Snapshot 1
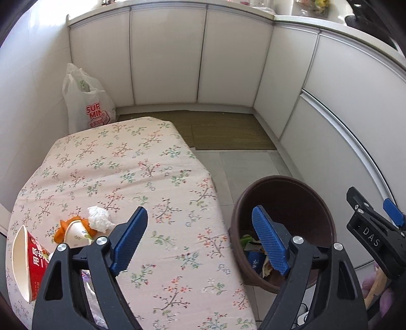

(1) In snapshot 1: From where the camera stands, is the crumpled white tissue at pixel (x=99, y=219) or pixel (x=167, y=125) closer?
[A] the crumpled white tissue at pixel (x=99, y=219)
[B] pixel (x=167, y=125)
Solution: [A] the crumpled white tissue at pixel (x=99, y=219)
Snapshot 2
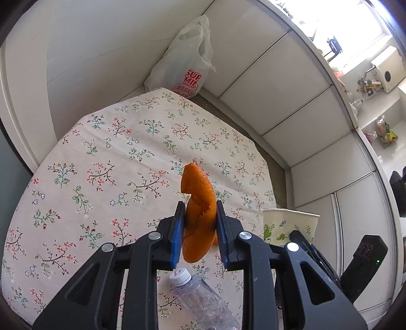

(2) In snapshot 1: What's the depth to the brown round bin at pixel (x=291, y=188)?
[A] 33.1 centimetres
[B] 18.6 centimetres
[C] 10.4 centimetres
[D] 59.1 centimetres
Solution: [A] 33.1 centimetres
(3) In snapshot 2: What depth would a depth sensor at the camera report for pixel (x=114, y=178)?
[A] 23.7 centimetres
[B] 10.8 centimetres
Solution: [A] 23.7 centimetres
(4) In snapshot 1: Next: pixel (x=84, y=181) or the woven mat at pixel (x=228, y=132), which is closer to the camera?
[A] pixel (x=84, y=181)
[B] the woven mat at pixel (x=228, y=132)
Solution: [A] pixel (x=84, y=181)
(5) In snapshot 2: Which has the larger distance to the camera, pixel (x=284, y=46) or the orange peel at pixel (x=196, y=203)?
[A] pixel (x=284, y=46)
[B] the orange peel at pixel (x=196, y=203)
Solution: [A] pixel (x=284, y=46)
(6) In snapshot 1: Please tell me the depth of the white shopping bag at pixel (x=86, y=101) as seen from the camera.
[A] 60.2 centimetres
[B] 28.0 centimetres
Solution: [A] 60.2 centimetres
